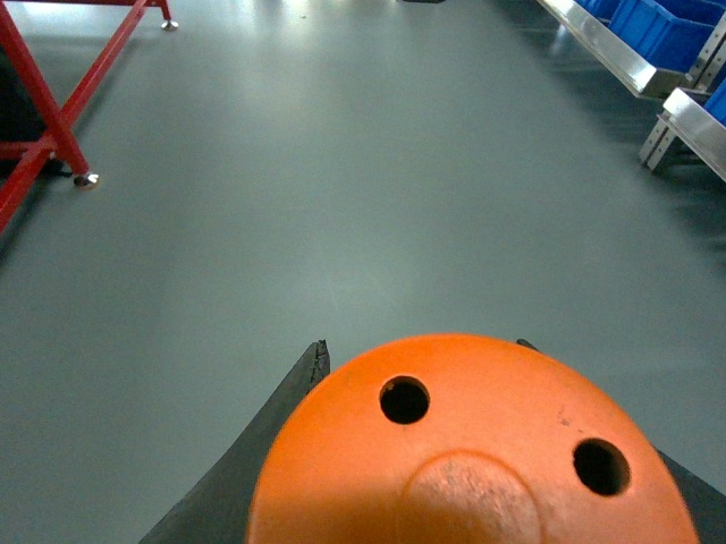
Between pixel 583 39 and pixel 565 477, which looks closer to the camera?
pixel 565 477

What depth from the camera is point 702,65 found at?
155.0 cm

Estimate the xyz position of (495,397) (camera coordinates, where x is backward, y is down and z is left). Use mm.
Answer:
(-70, 18, -19)

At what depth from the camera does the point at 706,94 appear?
1.52m

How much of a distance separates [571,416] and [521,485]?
1.3 cm

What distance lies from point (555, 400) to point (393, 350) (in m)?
0.03

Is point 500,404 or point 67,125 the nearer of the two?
point 500,404

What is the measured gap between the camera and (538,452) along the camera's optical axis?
0.215 ft

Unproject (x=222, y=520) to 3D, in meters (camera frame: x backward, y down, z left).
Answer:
(-0.064, 0.034, 0.021)

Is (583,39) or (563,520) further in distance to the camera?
(583,39)

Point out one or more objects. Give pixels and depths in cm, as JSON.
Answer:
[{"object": "orange cap", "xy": [471, 452], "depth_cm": 6.6}]

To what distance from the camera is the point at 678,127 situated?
1507 millimetres

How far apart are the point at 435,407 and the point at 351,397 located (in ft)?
0.04

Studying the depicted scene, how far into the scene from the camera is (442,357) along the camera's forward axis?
7.2 cm

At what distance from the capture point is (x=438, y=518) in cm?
6.1

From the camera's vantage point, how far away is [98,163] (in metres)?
1.64

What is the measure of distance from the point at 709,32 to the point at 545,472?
2099 millimetres

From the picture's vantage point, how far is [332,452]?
0.226 ft
